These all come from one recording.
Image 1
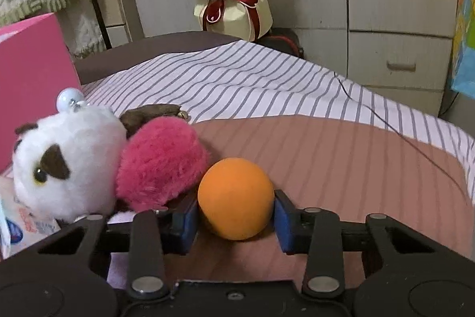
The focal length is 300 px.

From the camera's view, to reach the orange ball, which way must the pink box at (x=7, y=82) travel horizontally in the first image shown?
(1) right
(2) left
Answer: 1
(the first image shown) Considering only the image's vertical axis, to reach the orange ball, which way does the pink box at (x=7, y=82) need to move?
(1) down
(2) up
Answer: 1
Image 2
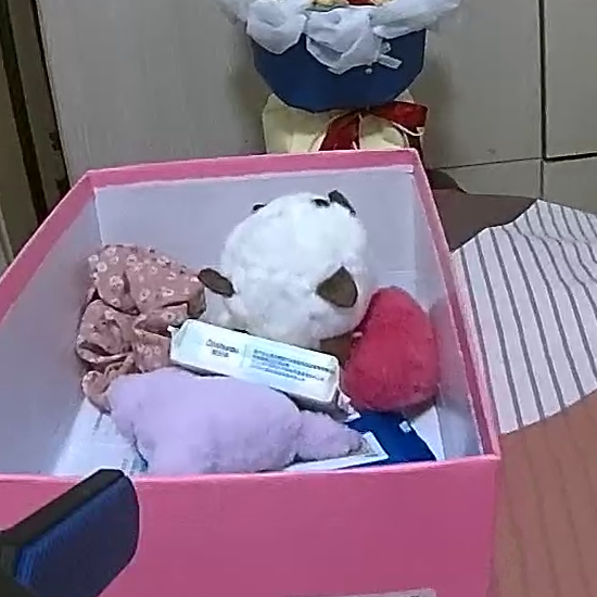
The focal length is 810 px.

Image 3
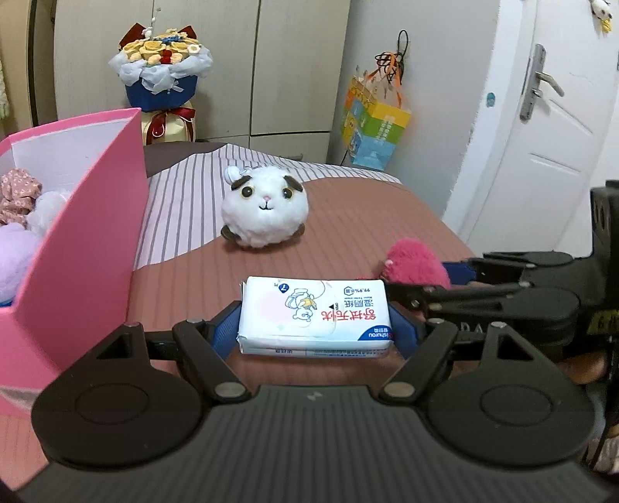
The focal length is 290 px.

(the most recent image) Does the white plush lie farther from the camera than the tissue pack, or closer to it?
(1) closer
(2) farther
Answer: 2
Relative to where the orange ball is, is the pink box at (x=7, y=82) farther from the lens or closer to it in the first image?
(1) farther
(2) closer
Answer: 1
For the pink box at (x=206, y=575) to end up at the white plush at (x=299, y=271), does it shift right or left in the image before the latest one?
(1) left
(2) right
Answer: 2
